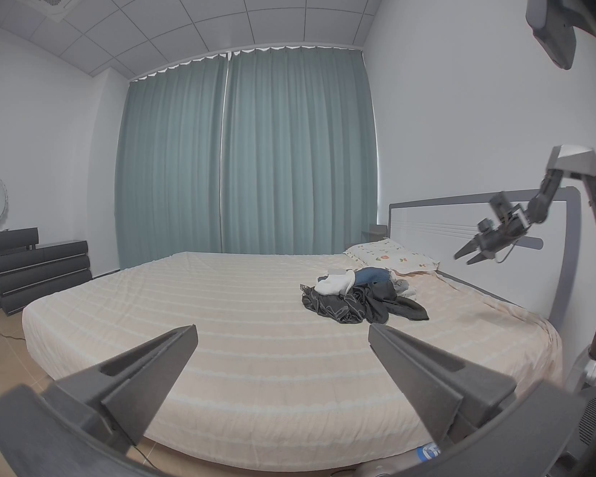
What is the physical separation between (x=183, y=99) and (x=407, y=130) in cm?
247.3

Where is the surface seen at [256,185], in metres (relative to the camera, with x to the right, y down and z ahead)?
(-0.433, -0.560, 1.895)

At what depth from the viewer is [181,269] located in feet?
3.57

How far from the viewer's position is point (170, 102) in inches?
67.58

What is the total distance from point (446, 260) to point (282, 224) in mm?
1473

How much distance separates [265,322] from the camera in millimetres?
567

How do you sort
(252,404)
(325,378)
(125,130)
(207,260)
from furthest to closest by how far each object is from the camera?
(125,130) → (207,260) → (325,378) → (252,404)

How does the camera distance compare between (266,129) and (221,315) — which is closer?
(221,315)

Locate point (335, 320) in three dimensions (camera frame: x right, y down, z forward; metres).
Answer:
(0.128, 0.270, 0.589)

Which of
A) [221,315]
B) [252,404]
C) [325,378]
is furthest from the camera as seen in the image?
[221,315]

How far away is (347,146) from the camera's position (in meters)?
1.88

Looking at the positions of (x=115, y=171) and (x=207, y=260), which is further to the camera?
(x=115, y=171)

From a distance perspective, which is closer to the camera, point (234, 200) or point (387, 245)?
point (387, 245)

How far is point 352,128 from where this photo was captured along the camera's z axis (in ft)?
6.09

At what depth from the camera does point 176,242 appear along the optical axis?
1.94 m

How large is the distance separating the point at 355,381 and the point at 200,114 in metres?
2.59

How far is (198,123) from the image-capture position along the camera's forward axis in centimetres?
177.6

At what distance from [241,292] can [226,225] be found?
4.291 feet

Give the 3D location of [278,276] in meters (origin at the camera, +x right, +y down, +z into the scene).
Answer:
(-0.114, 0.218, 1.068)

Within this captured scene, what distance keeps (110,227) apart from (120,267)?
585 millimetres

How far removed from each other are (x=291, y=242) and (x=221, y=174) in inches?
41.89

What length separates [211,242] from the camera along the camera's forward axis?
6.363 ft

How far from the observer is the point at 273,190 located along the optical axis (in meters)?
1.91
